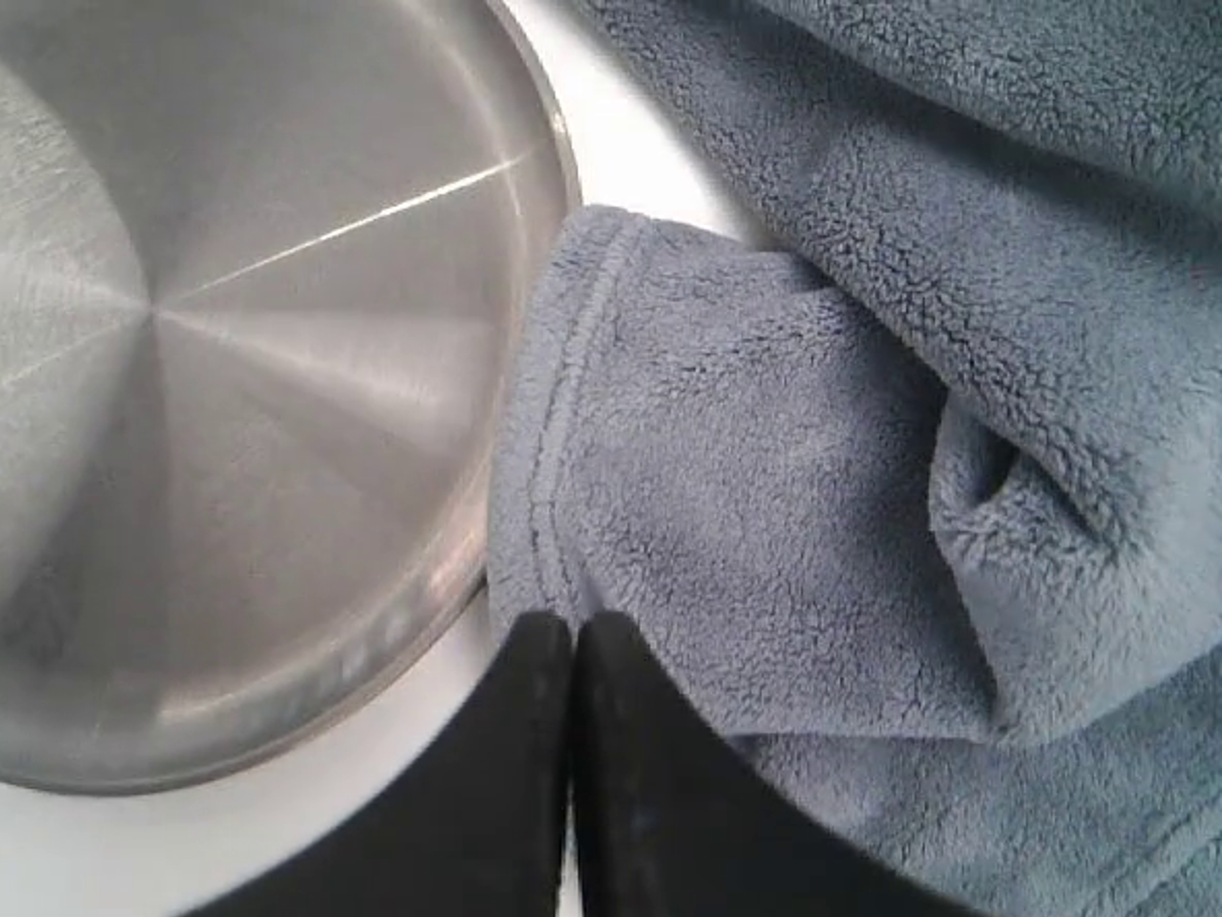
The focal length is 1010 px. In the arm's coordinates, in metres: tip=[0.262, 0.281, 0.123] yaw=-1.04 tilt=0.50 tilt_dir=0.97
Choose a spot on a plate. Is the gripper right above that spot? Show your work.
Plate: pixel (193, 372)
Spot straight below the gripper: (674, 642)
Gap right in the picture ≈ -0.136 m
Gap up in the picture ≈ 0.069 m
Picture right, in the arm's axes = (cos(yaw), sin(yaw)) = (cos(-1.04), sin(-1.04)) = (0.506, -0.862)
Picture up, in the arm's axes = (-sin(yaw), cos(yaw)) = (0.862, 0.506)
Move = gap right · picture right + gap up · picture up = -0.136 · (0.506, -0.862) + 0.069 · (0.862, 0.506) = (-0.009, 0.152) m
New position = tip + move = (0.262, 0.281) + (-0.009, 0.152) = (0.253, 0.433) m
Length of the move = √((-0.009)² + 0.152²) = 0.152 m
Lined up (within 0.02 m)? 0.152 ≥ 0.02, so no
